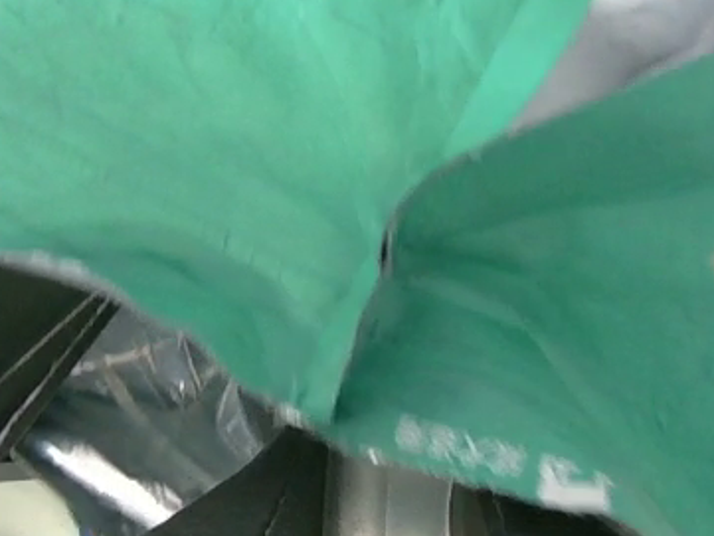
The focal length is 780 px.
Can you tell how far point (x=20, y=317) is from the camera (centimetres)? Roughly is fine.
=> Close to 15 cm.
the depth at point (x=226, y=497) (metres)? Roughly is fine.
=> Somewhere near 0.09 m.
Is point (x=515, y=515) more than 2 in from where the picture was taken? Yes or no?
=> yes
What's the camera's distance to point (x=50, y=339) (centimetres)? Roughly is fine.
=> Depth: 15 cm.
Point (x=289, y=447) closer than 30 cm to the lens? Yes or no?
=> yes
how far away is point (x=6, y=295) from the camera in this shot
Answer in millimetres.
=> Looks like 144 mm.
